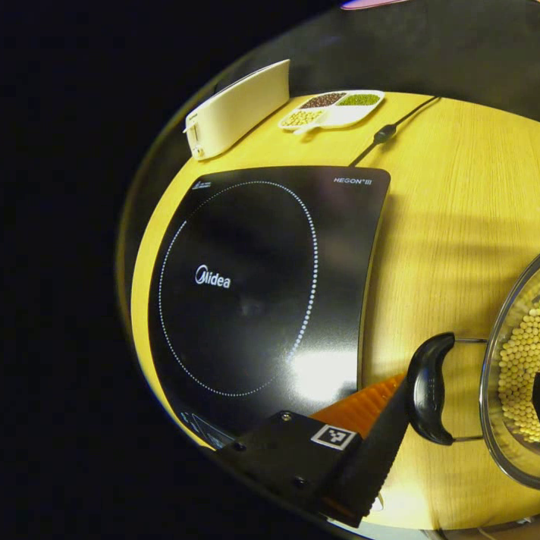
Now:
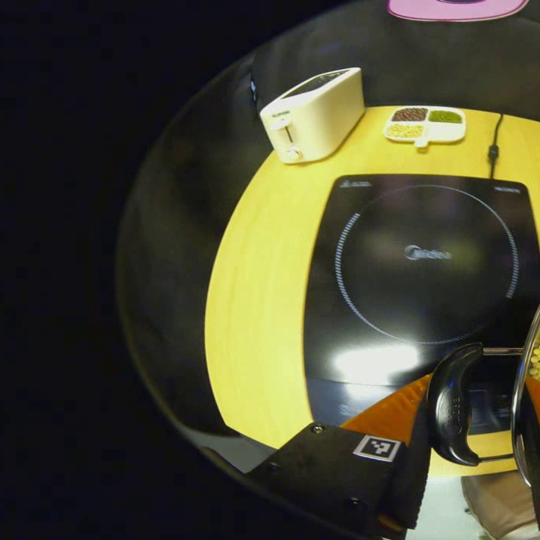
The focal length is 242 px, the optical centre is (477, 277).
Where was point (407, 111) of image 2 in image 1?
[322, 97]
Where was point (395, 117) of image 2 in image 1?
[305, 104]
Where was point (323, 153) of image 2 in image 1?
[220, 149]
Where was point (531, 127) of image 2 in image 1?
[471, 111]
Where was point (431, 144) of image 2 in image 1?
[320, 130]
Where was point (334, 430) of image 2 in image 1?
on the gripper
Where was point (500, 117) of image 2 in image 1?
[431, 99]
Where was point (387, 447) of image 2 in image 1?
on the gripper
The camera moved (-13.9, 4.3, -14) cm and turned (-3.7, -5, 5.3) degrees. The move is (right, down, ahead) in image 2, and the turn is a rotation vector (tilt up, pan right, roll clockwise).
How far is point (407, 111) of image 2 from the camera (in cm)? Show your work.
Match in image 1: (322, 97)
Lens distortion: too large to triangulate
Depth ≈ 38.0 cm
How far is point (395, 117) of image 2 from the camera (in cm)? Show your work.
Match in image 1: (305, 104)
Lens distortion: too large to triangulate
Depth ≈ 36.8 cm
